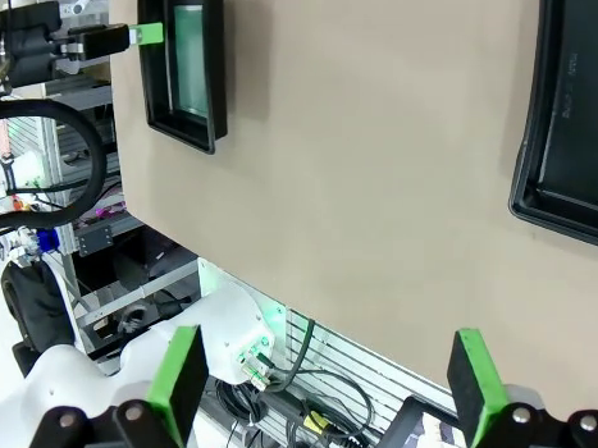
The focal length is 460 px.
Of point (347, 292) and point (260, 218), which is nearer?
point (347, 292)

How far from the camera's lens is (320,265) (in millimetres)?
472

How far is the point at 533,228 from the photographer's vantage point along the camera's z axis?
30.9 cm

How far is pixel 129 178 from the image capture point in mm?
705

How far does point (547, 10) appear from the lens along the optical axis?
0.224 meters

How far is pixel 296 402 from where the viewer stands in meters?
0.803

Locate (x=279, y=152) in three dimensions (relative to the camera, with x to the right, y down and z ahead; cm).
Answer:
(-2.0, -7.1, 45.8)

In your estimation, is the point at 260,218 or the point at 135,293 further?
the point at 135,293

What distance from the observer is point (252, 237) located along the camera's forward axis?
1.749ft

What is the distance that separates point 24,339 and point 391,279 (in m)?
1.837

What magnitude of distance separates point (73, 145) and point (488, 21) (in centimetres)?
172.1

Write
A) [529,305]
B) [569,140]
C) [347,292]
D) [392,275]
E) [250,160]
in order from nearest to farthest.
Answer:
[569,140]
[529,305]
[392,275]
[347,292]
[250,160]

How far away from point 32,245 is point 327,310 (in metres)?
1.596

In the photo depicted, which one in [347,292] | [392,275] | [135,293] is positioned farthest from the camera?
[135,293]

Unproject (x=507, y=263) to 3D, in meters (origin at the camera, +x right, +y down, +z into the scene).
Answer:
(0.162, 0.031, 0.332)

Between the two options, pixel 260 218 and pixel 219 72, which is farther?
pixel 260 218

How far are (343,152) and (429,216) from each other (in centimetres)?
9.7

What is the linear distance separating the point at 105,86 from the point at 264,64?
4.882ft

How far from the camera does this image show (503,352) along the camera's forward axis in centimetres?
35.8

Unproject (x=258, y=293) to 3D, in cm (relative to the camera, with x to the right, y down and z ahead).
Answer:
(-7.2, 12.1, 79.0)

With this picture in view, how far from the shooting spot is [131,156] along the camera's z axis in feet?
2.236

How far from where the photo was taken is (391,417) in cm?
68.8

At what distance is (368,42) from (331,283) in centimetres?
24.3
